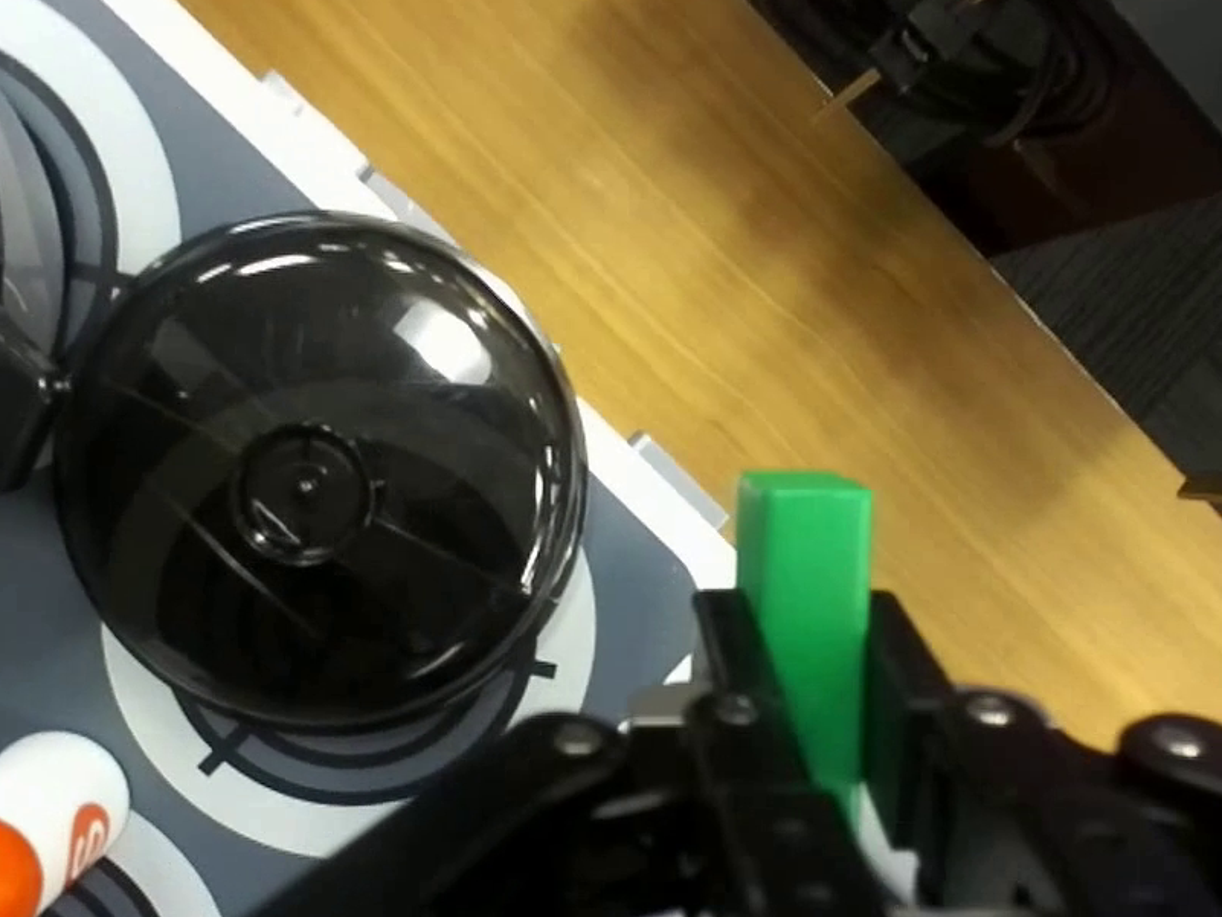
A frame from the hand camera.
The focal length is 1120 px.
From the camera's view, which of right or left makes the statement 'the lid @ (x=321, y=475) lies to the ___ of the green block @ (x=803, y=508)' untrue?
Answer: right
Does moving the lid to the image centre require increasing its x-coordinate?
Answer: yes
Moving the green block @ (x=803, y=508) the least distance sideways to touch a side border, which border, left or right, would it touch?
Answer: right
